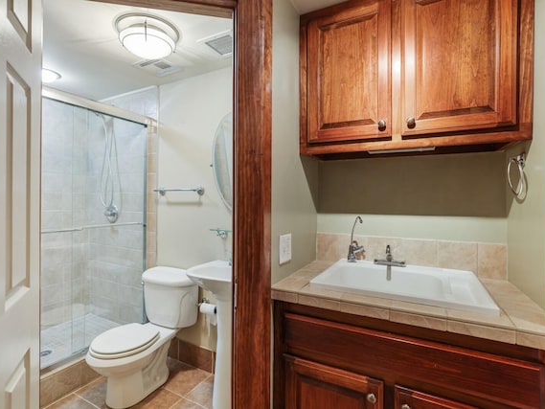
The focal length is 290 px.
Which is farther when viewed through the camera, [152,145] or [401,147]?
[152,145]

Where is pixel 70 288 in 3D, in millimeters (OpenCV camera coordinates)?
(-1758, 732, 2431)

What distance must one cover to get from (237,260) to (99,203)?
196cm

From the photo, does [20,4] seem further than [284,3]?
No

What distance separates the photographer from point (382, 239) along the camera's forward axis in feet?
5.28

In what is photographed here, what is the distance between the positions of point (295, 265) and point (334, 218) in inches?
16.8

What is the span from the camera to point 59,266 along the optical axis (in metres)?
2.36

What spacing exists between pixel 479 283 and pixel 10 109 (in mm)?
1714

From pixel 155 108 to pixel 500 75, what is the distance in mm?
2315

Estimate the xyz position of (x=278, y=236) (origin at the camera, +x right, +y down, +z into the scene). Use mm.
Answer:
(23, 139, 1258)

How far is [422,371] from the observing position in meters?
0.99

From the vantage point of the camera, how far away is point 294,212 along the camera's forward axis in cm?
144

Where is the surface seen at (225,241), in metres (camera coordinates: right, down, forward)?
(-0.34, 0.27, 2.07)

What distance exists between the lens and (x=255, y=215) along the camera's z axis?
3.69 feet

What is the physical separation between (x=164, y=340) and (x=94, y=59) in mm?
1998

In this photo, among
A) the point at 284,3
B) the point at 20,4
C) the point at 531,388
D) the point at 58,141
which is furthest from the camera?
the point at 58,141

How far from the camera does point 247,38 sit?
1117mm

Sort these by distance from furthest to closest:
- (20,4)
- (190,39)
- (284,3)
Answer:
(190,39)
(284,3)
(20,4)

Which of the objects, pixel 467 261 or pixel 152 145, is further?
pixel 152 145

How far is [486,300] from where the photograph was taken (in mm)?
1026

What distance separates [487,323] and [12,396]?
4.27 ft

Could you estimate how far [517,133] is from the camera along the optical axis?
1.12 metres

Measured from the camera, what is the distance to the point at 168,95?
7.77 feet
